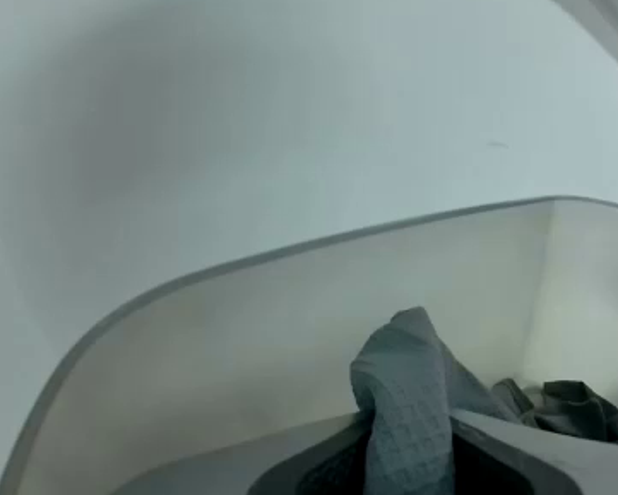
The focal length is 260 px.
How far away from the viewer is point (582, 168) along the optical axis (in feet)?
1.14

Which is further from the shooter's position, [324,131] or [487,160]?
[487,160]

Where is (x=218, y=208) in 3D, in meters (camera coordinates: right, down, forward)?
(-0.076, -0.033, 0.227)

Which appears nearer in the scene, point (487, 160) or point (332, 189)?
point (332, 189)

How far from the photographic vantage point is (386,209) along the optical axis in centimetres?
26.6

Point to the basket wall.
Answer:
(588, 286)

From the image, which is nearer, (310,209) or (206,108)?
(206,108)

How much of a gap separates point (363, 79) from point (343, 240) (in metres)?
0.16

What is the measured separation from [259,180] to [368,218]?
0.365 feet

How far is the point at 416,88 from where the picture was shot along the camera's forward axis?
239 mm

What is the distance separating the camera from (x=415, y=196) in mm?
271

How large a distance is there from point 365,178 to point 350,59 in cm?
11.5

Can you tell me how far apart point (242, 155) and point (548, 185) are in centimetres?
48.5

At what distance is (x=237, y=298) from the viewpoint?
0.824ft

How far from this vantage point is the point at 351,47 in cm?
21.5

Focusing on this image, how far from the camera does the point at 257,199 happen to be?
0.766ft

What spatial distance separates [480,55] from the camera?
242 millimetres

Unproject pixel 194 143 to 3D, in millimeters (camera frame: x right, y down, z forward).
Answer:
(-94, -83, 210)
